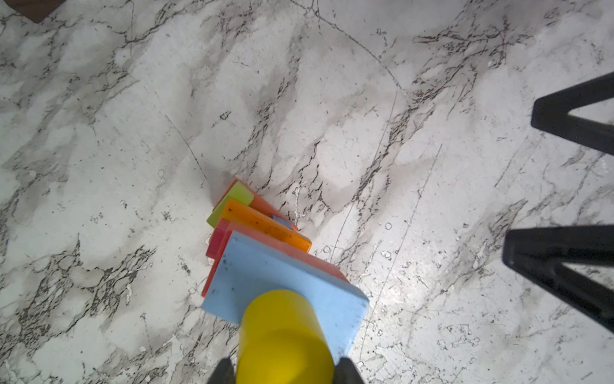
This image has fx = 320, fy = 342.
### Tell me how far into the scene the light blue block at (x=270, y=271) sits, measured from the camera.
12.2 cm

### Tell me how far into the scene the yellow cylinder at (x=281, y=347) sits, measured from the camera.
9.3 cm

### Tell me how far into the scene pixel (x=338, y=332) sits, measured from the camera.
12.8 cm

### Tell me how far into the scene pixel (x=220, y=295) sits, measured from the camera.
12.0 cm

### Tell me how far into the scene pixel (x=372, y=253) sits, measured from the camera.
27.0 cm

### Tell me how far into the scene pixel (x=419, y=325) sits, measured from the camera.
28.1 cm

